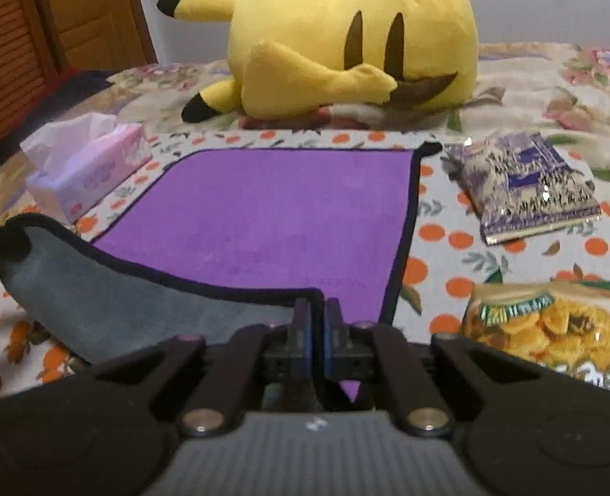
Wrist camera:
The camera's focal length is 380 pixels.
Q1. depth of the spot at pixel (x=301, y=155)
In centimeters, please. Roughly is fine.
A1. 42 cm.

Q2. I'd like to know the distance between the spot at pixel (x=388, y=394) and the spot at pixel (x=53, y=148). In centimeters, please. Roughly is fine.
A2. 46 cm.

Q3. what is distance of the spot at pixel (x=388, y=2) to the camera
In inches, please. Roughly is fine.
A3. 16 in.

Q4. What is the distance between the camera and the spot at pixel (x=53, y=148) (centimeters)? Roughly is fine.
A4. 37 cm.

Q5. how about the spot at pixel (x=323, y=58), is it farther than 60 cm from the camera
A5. No.

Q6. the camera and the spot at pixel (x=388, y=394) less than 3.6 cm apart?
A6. No.

